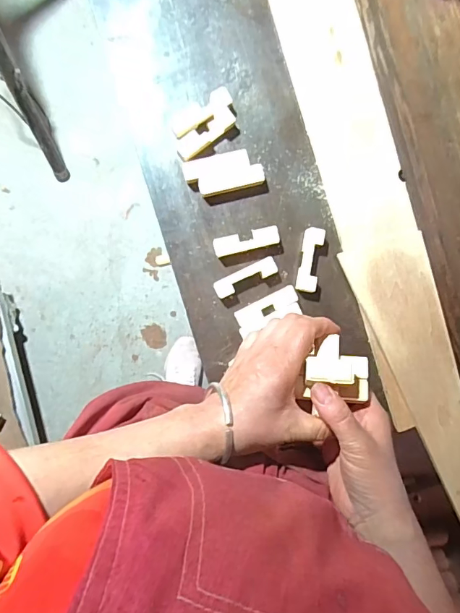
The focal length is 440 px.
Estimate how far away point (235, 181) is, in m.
0.528
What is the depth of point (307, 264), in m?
0.540
